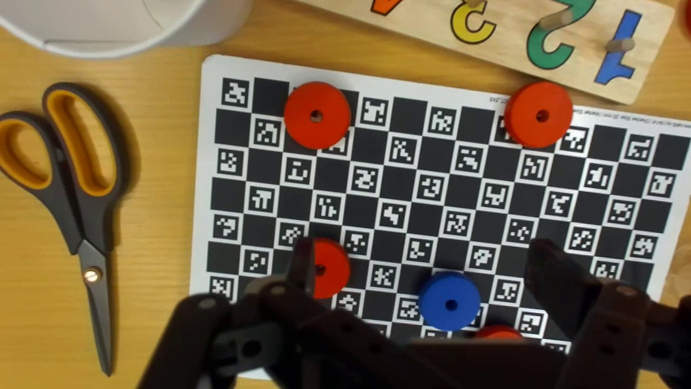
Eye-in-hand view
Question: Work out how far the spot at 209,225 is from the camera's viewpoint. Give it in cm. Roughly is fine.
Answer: 24cm.

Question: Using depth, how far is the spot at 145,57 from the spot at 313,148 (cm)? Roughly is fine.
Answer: 11cm.

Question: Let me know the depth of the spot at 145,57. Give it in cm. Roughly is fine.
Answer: 23cm.

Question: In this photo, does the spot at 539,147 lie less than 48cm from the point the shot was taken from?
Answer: Yes.

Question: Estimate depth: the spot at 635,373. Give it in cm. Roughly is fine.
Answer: 8cm.

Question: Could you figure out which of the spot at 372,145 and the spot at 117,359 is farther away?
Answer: The spot at 117,359.

